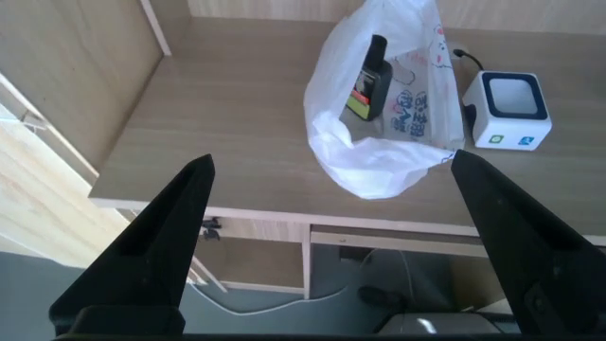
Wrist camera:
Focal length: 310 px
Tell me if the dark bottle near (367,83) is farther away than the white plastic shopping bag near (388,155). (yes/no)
yes

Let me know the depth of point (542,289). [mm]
81

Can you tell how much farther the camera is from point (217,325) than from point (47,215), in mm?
358

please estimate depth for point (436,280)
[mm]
1078

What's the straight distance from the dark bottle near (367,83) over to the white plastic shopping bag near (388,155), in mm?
140

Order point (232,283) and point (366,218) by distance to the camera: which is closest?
point (366,218)

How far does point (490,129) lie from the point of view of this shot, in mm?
468

